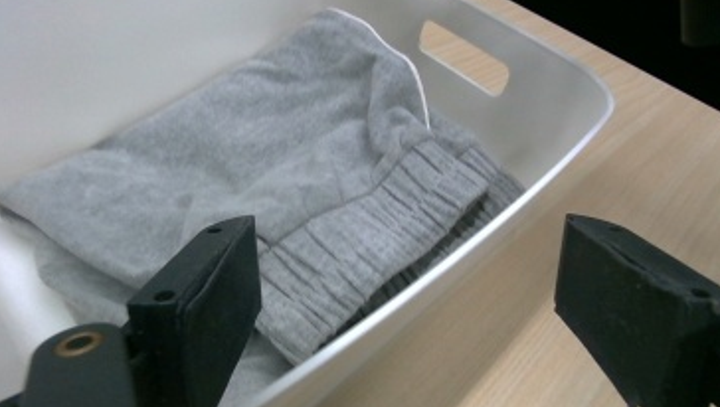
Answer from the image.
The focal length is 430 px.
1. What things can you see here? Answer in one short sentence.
A white bin, a piece of gray clothing, a light wooden surface and two black gripper fingers.
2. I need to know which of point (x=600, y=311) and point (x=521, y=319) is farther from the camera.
I think point (x=521, y=319).
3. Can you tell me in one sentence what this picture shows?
A gripper's black fingers are positioned around the side of a white bin that holds a gray garment with an elastic waistband, on a light wood surface.
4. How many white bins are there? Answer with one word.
One
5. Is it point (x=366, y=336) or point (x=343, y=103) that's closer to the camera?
Point (x=366, y=336) sits closer.
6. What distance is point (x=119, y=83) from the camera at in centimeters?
It's roughly 22.7 centimeters from the lens.
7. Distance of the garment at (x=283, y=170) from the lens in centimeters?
Maybe 22.4 centimeters.
